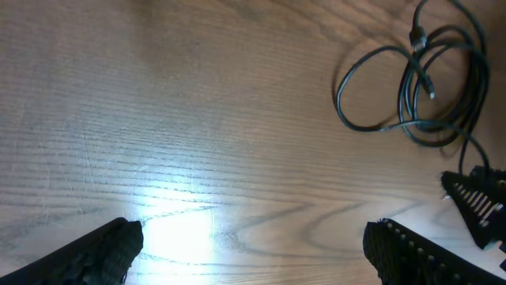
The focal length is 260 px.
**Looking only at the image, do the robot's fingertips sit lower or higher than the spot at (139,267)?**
Higher.

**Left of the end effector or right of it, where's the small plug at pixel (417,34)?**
Right.

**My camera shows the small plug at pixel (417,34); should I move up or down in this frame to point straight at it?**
Up.

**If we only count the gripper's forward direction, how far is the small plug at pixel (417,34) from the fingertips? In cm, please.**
23.0 cm.

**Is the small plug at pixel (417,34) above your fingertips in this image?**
Yes.

